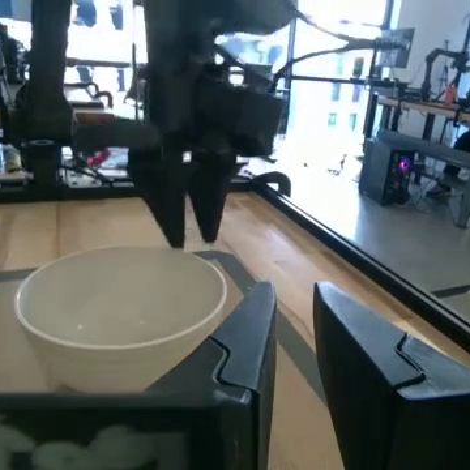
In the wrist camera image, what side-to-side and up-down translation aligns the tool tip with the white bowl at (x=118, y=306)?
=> 13.5 centimeters left and 13.3 centimeters down
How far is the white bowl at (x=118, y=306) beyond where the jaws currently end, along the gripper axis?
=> 22.1 centimeters
